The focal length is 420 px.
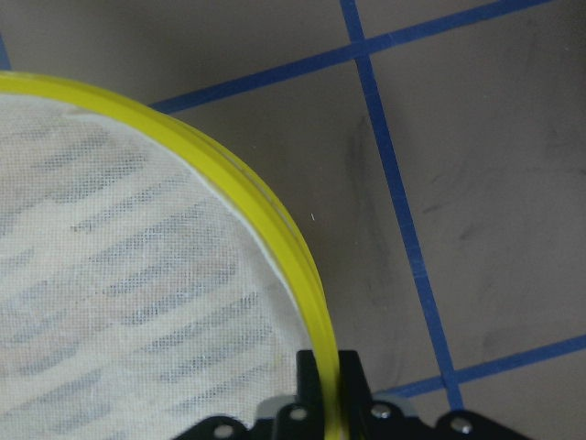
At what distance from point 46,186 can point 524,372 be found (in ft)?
1.034

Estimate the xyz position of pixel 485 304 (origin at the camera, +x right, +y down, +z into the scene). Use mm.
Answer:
(131, 61, 297)

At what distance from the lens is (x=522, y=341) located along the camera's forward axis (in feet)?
0.976

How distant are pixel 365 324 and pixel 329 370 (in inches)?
6.55

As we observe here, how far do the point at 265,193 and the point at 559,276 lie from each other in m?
0.254

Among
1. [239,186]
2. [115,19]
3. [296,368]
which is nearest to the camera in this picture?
[239,186]

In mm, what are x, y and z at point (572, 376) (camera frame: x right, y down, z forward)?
(195, 113, 298)

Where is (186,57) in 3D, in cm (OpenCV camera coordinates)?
(-7.7, -11.0, 29.1)

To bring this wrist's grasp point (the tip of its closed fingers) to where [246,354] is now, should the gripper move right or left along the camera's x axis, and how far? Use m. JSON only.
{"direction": "left", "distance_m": 0.031}

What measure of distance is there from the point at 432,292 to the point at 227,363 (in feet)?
0.583

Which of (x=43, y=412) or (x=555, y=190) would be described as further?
(x=555, y=190)

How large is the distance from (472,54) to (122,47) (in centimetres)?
24.1

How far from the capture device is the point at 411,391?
30.0 centimetres

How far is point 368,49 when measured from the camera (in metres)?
0.289

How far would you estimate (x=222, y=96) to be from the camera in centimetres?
29.2

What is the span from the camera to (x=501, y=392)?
0.982 ft

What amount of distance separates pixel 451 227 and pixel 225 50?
0.650 ft

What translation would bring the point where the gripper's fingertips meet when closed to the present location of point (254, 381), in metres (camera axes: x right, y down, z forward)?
(-0.028, 0.004, 0.004)

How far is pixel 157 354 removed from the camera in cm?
17.2

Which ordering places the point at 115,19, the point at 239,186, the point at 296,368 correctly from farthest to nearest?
the point at 115,19, the point at 296,368, the point at 239,186

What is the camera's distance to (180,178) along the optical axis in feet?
0.517

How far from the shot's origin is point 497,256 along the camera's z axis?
0.968 ft

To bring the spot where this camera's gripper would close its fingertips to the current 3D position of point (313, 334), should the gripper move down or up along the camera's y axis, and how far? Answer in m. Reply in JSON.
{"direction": "up", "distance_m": 0.023}

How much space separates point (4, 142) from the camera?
0.509 ft

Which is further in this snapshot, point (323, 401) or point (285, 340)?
point (285, 340)

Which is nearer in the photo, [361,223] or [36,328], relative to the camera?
[36,328]

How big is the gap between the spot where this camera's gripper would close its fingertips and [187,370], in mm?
57
